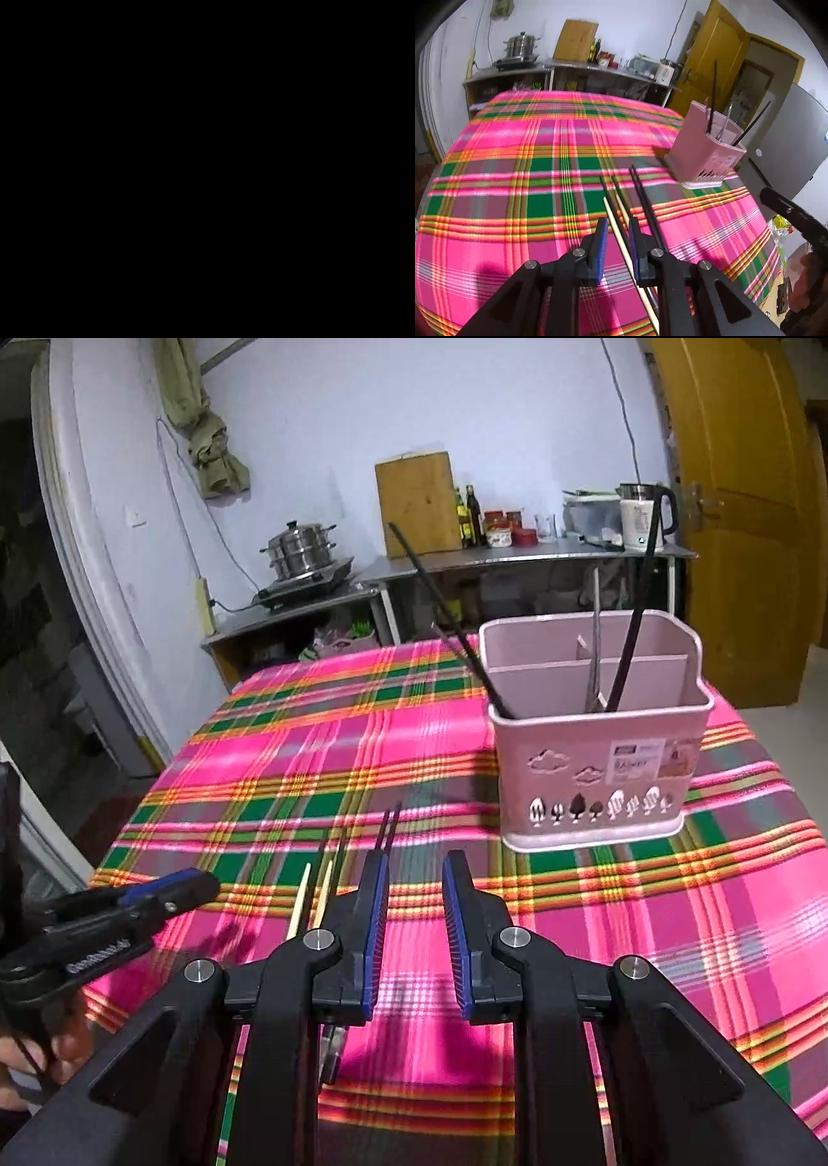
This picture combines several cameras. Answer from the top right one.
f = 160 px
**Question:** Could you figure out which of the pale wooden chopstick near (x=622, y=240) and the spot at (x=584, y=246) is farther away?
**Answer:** I'd go with the pale wooden chopstick near (x=622, y=240).

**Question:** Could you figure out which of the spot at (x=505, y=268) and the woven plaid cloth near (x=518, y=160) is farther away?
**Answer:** I'd go with the woven plaid cloth near (x=518, y=160).

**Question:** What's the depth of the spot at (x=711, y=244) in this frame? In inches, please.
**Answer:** It's roughly 8.3in from the lens.

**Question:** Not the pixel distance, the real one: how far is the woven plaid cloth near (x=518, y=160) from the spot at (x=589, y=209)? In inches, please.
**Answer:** 5.7in

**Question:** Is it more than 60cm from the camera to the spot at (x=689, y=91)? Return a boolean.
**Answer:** true

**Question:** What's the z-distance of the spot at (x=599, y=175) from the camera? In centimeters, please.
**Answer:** I'd estimate 24.8cm.

